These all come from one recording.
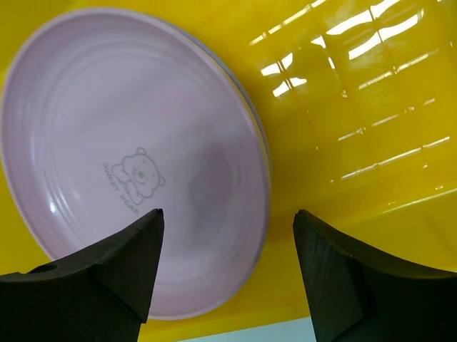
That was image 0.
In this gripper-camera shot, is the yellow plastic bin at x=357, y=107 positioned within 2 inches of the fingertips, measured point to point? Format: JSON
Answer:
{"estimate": false}
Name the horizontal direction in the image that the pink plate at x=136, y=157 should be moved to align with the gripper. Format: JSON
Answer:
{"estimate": "right"}
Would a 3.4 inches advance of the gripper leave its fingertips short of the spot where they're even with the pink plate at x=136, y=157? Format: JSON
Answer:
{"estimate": false}
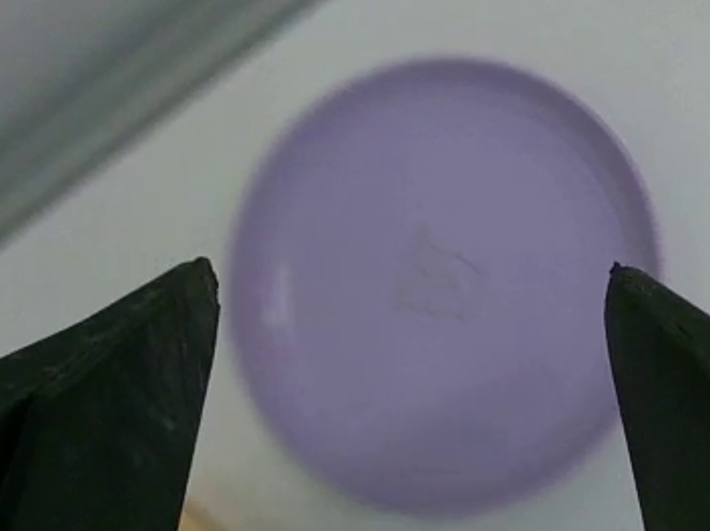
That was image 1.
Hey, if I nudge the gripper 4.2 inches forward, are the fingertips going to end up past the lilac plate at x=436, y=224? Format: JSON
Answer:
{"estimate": false}
